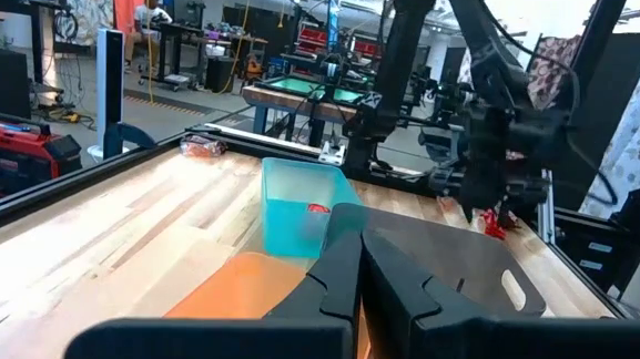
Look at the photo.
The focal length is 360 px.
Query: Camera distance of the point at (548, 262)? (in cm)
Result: 57cm
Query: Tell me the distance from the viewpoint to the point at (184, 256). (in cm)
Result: 40cm
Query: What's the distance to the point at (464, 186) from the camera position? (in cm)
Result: 55cm
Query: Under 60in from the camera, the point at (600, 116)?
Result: no
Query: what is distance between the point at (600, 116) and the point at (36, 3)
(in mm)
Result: 4908mm
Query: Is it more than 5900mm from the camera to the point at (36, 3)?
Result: no
